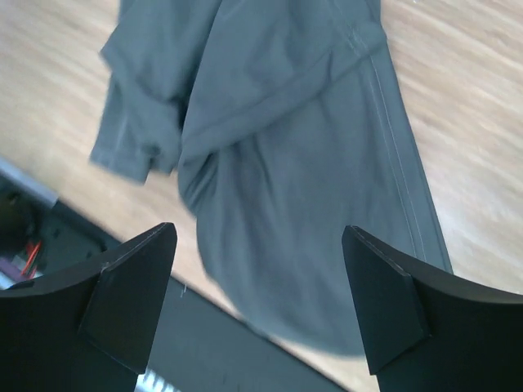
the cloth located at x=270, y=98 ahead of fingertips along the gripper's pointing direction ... 11.0 centimetres
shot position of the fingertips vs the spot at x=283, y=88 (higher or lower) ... lower
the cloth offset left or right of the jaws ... right: 0.7 centimetres
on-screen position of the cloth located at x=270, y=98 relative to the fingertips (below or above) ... above
